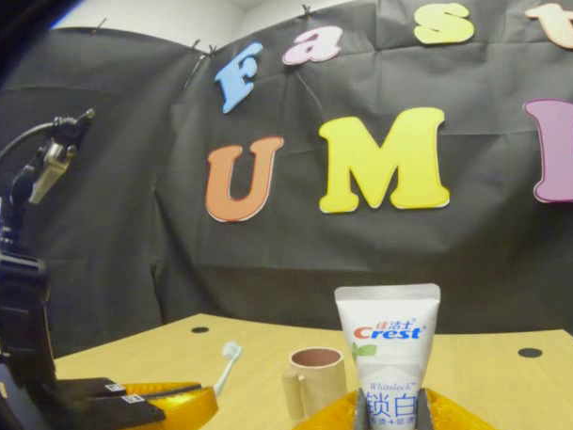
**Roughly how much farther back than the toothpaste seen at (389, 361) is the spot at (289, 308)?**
747 millimeters

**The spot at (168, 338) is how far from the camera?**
732 millimeters

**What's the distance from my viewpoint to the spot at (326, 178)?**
846 millimeters

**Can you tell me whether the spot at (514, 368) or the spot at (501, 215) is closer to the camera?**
the spot at (514, 368)

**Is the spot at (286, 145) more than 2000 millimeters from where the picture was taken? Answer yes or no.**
no

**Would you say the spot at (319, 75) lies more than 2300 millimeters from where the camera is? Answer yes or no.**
no

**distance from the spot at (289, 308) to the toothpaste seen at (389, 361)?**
785 millimeters

